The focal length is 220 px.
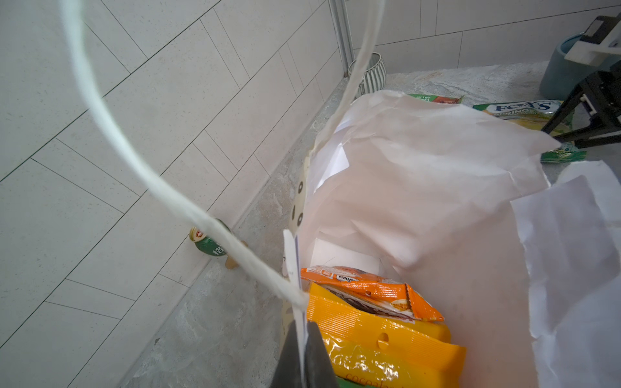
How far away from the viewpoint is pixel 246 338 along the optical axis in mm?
378

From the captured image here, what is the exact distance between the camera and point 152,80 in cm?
37.1

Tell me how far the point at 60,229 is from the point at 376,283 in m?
0.463

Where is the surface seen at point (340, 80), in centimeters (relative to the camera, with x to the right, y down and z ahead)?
(14.0, -40.9, 75.2)

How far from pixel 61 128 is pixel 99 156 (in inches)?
2.05

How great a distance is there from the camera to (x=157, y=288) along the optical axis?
18.22 inches

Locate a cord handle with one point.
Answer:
[100,111]

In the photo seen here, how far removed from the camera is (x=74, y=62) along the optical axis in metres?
0.302

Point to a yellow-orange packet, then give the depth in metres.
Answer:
(379, 343), 0.162 metres

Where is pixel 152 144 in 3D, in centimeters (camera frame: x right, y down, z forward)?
(-26.9, -10.5, 39.5)

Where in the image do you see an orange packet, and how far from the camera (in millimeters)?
[369,292], 219 millimeters

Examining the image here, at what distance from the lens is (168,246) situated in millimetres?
460

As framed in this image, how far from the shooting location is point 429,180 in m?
0.193

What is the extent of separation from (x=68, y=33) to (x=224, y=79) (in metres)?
0.228

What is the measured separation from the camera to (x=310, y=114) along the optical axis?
682mm

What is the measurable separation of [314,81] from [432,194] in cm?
58.0

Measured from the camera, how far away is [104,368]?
0.422 m

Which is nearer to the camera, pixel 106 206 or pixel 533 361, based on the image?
pixel 533 361

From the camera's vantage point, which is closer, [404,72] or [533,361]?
[533,361]
